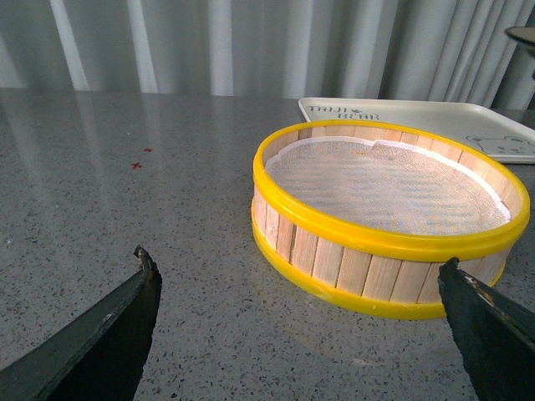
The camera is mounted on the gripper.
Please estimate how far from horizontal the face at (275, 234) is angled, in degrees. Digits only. 89
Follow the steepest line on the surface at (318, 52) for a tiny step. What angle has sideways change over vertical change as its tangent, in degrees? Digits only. 3
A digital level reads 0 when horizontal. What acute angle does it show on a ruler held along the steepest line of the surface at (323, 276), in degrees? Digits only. 89
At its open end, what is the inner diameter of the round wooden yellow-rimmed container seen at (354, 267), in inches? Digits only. 8.4
